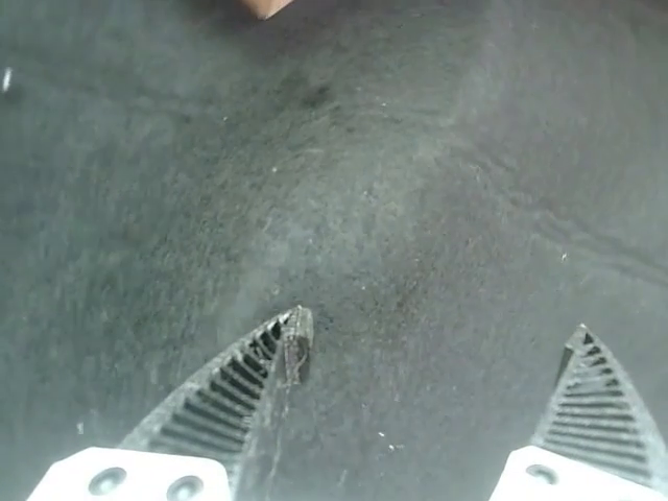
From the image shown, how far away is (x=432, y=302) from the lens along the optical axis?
0.656ft

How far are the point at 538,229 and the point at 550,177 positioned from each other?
3.0 cm

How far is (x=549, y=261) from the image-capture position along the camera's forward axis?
224mm

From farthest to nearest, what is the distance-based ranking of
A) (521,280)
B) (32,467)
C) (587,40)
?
(587,40), (521,280), (32,467)

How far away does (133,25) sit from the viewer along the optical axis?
0.621 ft

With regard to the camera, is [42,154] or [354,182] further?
[354,182]

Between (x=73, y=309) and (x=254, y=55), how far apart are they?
0.404 ft

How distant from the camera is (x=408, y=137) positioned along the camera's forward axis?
0.712ft

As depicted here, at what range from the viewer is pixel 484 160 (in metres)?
0.227

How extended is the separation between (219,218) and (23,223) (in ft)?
0.212

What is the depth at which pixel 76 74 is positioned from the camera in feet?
0.584

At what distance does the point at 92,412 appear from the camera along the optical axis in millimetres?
153

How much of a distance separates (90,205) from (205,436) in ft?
0.371

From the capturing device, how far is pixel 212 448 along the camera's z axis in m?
0.086

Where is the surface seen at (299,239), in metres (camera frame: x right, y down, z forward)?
(-0.012, -0.002, 0.189)

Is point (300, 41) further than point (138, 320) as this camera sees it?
Yes

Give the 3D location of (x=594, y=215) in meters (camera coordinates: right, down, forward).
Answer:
(0.133, -0.014, 0.239)

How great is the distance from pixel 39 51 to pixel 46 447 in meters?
0.139

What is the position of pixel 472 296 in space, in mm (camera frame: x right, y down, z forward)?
(62, 23, 206)

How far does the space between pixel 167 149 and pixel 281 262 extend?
6.1 centimetres

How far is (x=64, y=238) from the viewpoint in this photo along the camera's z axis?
0.535ft

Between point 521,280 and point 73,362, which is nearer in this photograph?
point 73,362

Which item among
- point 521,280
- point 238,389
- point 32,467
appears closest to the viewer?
point 238,389
